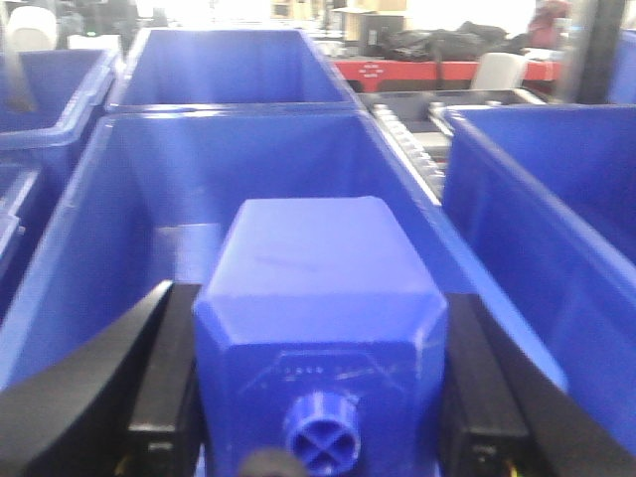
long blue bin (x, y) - (130, 199)
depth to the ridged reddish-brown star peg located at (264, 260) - not in this picture
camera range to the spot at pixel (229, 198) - 69 cm
